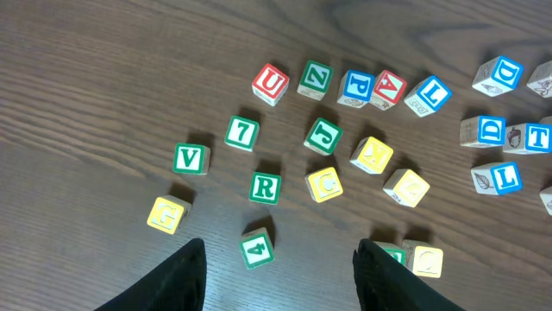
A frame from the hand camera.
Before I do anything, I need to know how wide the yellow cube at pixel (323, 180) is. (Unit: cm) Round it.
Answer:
3 centimeters.
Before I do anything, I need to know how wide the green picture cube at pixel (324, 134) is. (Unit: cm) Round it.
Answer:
3 centimeters.
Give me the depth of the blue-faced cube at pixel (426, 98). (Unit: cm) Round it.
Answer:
30 centimeters.
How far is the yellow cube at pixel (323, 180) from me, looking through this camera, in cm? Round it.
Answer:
29 centimeters.
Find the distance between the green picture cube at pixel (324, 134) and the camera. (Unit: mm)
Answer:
295 millimeters.
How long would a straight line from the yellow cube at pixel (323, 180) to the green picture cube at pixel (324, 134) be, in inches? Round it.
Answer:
2 inches.
